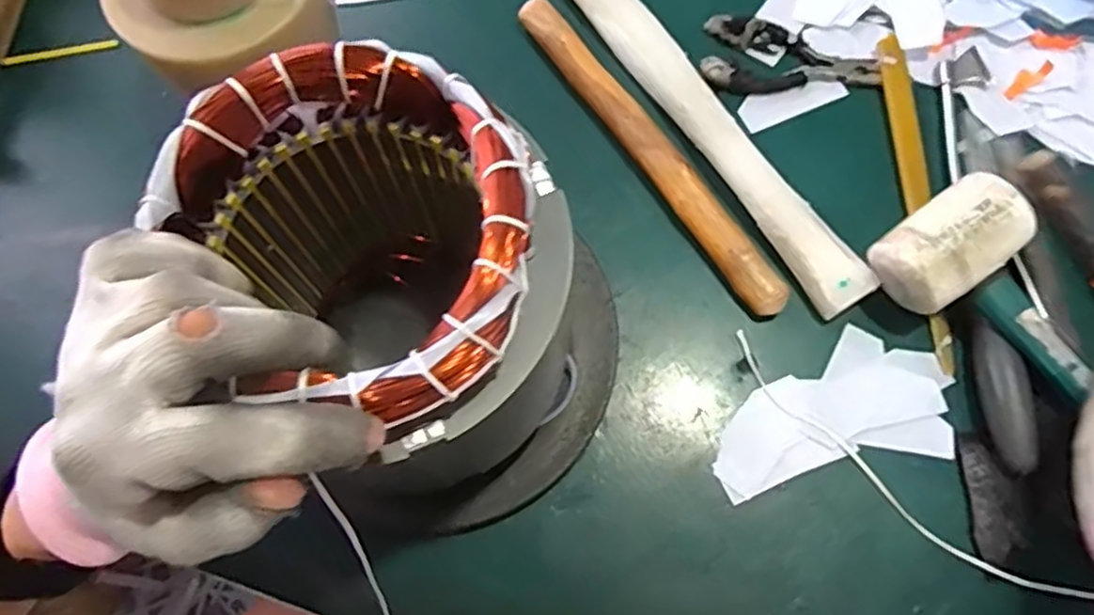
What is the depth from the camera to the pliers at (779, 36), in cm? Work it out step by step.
Edges: (699, 62), (882, 79)
Physical size across the line of sight ≈ 11.7 cm
Apparent size = √((882 − 699)² + (79 − 62)²) = 184 px
Focal length ≈ 700 px
Distance from the camera = focal length × physical size ÷ apparent size = 700 × 11.7 ÷ 184 = 44.5 cm
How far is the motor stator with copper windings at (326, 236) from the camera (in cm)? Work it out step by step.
Edges: (264, 57), (517, 510)
Physical size across the line of sight ≈ 22.3 cm
Apparent size = √((517 − 264)² + (510 − 57)²) = 519 px
Distance from the camera = focal length × physical size ÷ apparent size = 700 × 22.3 ÷ 519 = 30.1 cm
